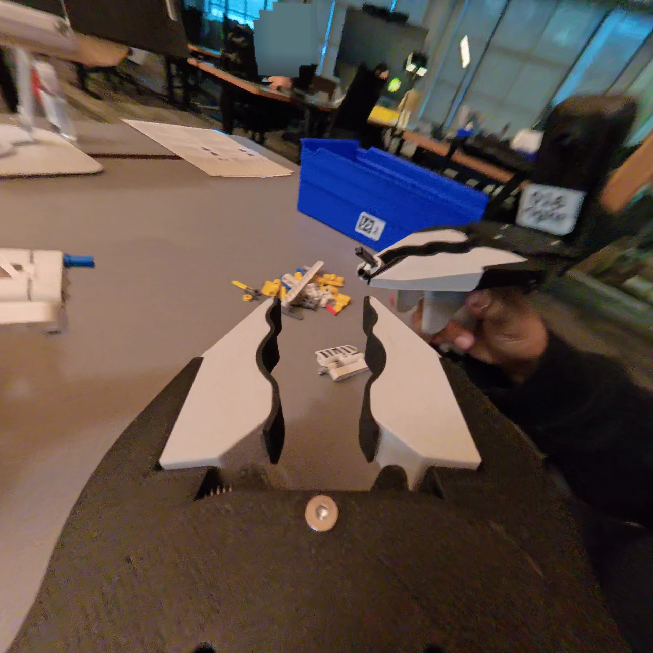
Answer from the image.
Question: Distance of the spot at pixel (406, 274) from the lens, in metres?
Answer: The depth of the spot at pixel (406, 274) is 0.156 metres.

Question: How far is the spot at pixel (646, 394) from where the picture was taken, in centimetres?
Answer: The estimated depth of the spot at pixel (646, 394) from the camera is 23.4 centimetres.

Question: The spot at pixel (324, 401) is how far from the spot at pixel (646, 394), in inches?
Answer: Measured in 3D, the distance from the spot at pixel (646, 394) to the spot at pixel (324, 401) is 10.9 inches.

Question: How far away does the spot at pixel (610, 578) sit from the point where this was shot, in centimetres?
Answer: The camera is separated from the spot at pixel (610, 578) by 16.9 centimetres.

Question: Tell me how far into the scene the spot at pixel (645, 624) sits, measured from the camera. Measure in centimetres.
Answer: The depth of the spot at pixel (645, 624) is 14.4 centimetres.

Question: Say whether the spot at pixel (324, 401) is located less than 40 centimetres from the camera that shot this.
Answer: yes

